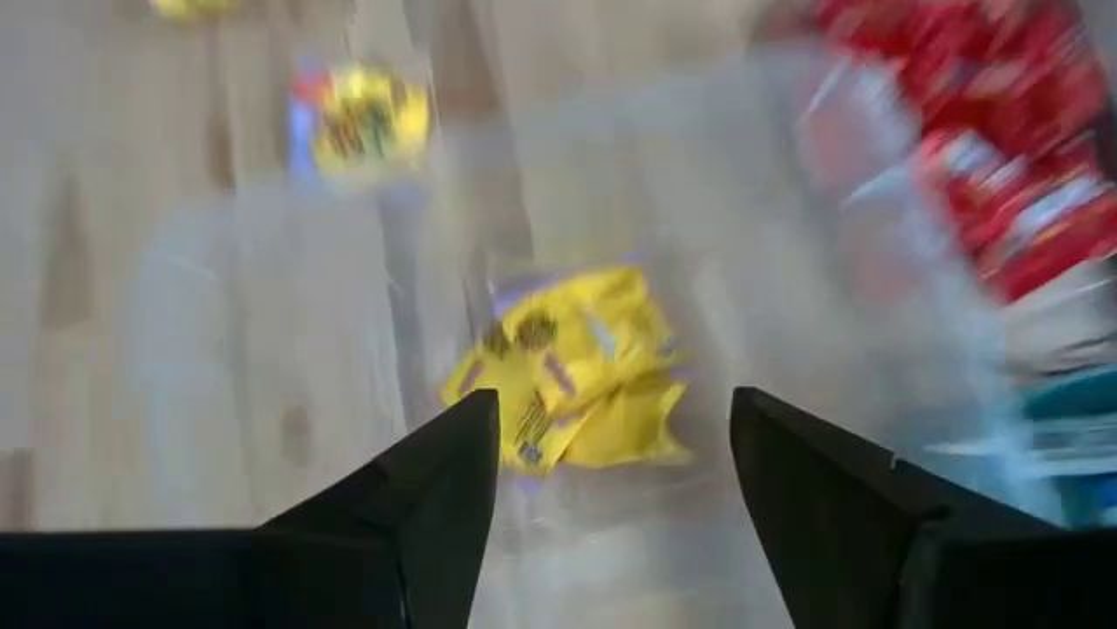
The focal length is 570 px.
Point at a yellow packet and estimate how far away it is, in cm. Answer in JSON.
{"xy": [622, 437], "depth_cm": 29.7}
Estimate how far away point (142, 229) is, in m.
0.344
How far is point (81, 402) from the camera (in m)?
0.328
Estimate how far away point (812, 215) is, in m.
0.325
